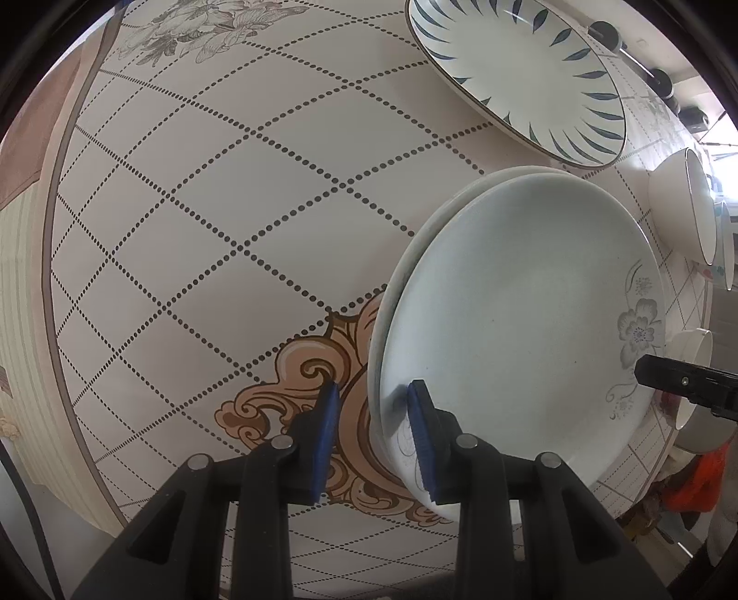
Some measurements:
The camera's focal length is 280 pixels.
The real-world distance between the tabletop at pixel column 240, row 194 and pixel column 313, row 327 is approximately 7.4 centimeters.
Between pixel column 243, row 469 and pixel column 179, row 377, the one that lies farther from the camera is pixel column 179, row 377.
The distance between the camera and the tabletop at pixel column 240, row 194 comes out to 11.7 centimeters.
Depth comparison of pixel column 591, row 170 and pixel column 439, row 535: the farther is pixel column 439, row 535.
The distance between the lens and pixel column 369, row 385 is 11.0 centimeters.
The camera depth at pixel column 314, row 326 is 13.0 centimeters.
In this image, the depth of pixel column 313, row 327 is roughly 13.0 centimeters.
